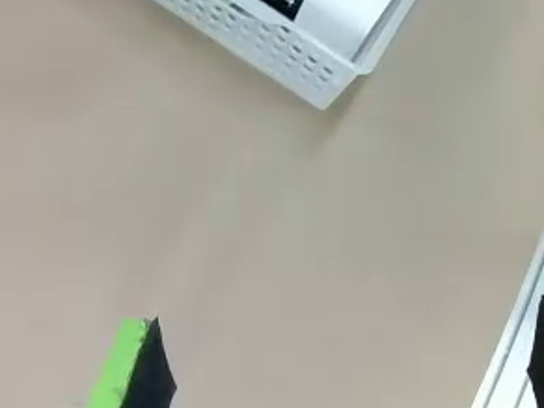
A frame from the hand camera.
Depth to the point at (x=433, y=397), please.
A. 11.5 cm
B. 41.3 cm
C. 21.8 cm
B. 41.3 cm
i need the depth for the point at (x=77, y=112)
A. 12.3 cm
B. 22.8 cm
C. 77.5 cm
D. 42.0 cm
D. 42.0 cm
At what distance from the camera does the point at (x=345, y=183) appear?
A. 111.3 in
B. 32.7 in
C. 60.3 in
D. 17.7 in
D. 17.7 in
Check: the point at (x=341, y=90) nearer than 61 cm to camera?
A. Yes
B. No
A. Yes
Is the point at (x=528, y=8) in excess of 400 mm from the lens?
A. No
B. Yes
B. Yes
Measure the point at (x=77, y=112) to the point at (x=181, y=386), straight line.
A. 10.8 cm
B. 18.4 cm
B. 18.4 cm
